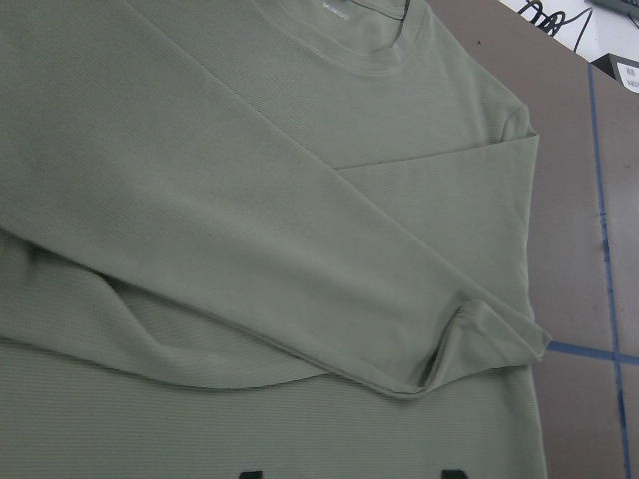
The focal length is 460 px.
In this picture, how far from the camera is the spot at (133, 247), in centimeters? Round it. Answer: 28 cm.
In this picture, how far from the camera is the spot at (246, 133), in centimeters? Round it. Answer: 34 cm.
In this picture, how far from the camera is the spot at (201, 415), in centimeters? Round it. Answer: 28 cm.
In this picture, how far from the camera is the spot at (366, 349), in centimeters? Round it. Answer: 35 cm.
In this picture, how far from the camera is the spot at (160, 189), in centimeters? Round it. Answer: 30 cm.
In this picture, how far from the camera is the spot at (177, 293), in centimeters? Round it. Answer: 29 cm.
